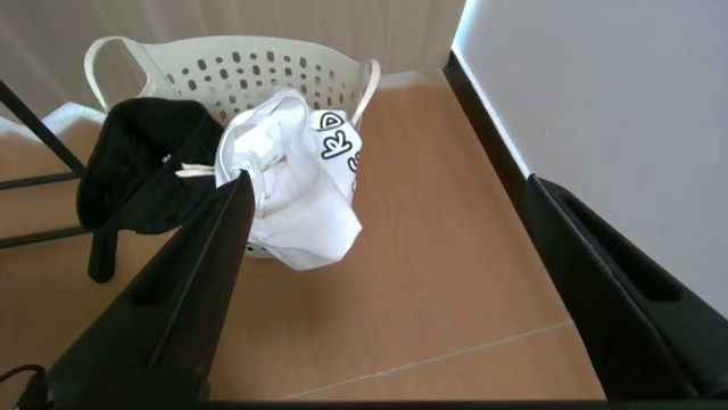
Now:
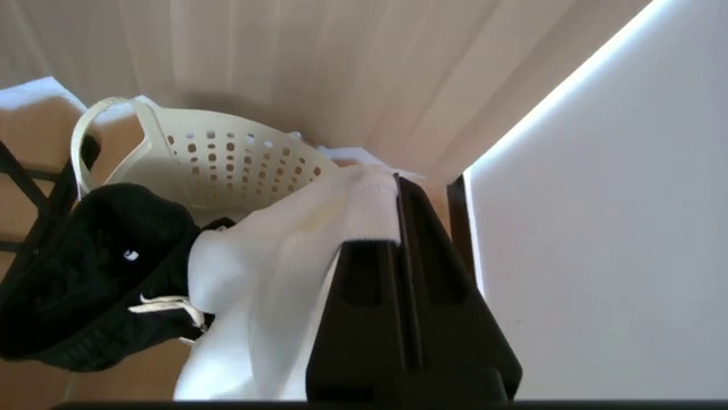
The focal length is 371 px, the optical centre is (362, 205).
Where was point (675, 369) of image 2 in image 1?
[687, 61]
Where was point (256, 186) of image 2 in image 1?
hidden
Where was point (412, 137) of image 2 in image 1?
[387, 29]
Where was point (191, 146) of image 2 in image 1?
[191, 83]
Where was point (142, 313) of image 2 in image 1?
[187, 178]
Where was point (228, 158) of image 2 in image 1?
[226, 88]
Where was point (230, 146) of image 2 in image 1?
[223, 73]
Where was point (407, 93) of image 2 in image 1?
out of view
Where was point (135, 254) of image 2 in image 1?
[168, 156]
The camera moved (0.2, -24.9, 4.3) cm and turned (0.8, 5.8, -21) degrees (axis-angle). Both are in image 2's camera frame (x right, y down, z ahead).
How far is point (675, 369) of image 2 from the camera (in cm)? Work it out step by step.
Same point in image 1: (687, 61)
Lens distortion: small
With the camera's turn undone = (687, 61) rotated by (-0.8, -5.8, 21) degrees = (651, 187)
Shift in y = 187 - 369 = -182 px
Pixels from centre = 187 - 205 = -18 px
Depth = (focal length * move down - pixels from centre * move ahead) / shift = (371 * (-24.9) - (-18) * 4.3) / (-182) = (-9237.9 - (-77.4)) / (-182) = -9160.5 / (-182) = 50.3 cm
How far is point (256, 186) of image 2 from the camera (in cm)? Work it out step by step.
Same point in image 1: hidden, so can't triangulate
Depth by eye ≈ 77.8 cm
